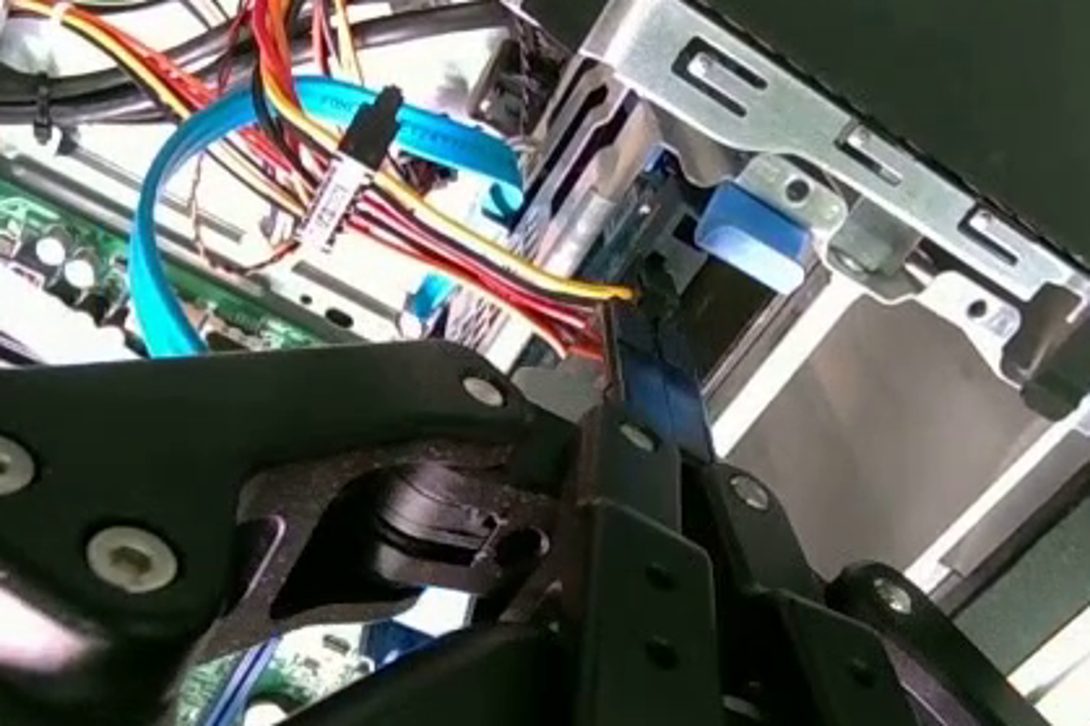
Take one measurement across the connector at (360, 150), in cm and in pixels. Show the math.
True span: about 2.6 cm
Endpoints: (309, 246), (395, 88)
Span in the image = sqrt((395 - 309)^2 + (246 - 88)^2) = 180 px
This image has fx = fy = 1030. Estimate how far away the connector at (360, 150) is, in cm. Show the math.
Distance = focal length * true span / span in the image = 1030 * 2.6 / 180 = 14.9 cm
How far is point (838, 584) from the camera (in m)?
0.122
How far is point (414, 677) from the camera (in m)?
0.080
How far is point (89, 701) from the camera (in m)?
0.069
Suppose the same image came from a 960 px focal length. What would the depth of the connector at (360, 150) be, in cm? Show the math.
Distance = focal length * true span / span in the image = 960 * 2.6 / 180 = 13.9 cm
